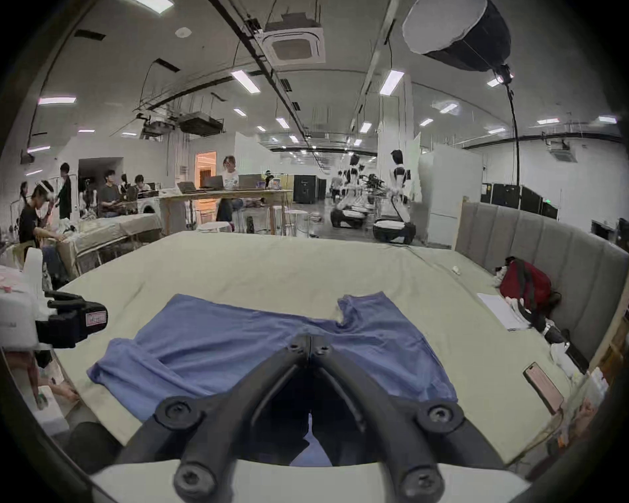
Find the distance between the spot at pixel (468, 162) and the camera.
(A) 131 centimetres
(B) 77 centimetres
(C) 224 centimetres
(C)
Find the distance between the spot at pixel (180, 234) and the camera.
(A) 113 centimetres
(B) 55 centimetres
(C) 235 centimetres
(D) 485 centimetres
(A)
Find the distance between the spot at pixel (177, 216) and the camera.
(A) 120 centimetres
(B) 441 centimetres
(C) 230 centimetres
(C)
